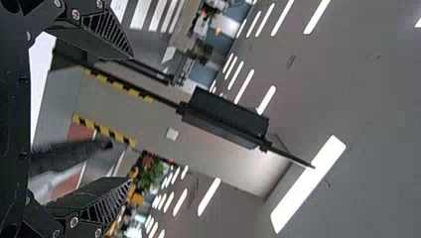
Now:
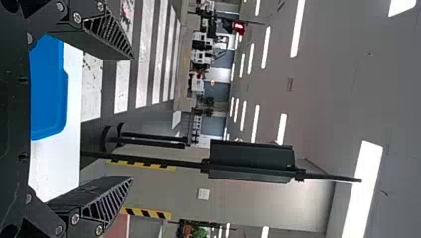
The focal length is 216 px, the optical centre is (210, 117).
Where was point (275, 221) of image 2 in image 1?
[228, 177]
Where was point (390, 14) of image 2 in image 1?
[417, 25]
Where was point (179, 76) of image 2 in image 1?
[185, 11]
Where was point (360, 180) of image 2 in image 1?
[314, 167]
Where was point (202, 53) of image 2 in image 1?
out of view
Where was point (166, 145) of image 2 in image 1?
[151, 76]
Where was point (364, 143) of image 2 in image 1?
[332, 138]
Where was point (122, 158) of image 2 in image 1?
[103, 73]
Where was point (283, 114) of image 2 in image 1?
[273, 87]
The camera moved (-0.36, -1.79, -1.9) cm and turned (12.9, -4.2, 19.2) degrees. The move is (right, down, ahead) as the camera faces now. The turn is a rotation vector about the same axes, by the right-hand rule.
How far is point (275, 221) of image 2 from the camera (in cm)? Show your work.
Match in image 1: (228, 177)
Lens distortion: small
With the camera's turn undone = (228, 177) rotated by (-12.9, 4.2, -19.2) degrees = (276, 221)
Parallax in x = 276 - 275 = 1 px, too small to triangulate
Depth by eye ≈ 247.1 cm
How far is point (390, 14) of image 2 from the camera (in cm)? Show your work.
Match in image 1: (417, 25)
Lens distortion: small
With the camera's turn undone = (417, 25) rotated by (-12.9, 4.2, -19.2) degrees = (392, 12)
Parallax in x = 392 - 390 = 2 px, too small to triangulate
Depth by eye ≈ 194.9 cm
